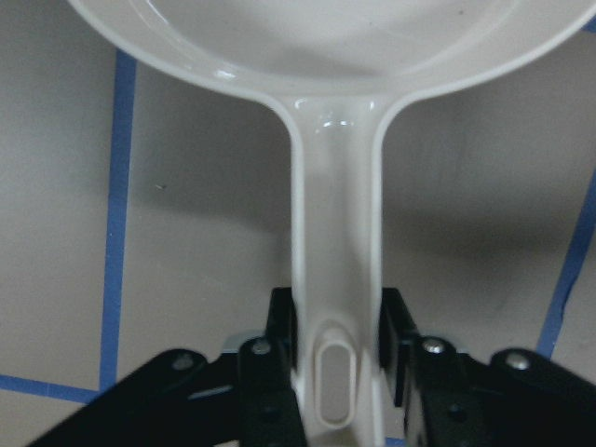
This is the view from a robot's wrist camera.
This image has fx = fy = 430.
Which is nearest the camera out of point [472, 426] and point [505, 408]? Use a full sentence.
Depth-wise, of point [472, 426] and point [505, 408], the nearer is point [472, 426].
Does the camera see point [424, 223] from a shorter distance than point [217, 381]?
No.
Of the two, point [312, 344] and point [414, 430], which is closest to the camera? Use a full sentence.
Measured from the camera, the closer of point [312, 344] and point [414, 430] is point [414, 430].
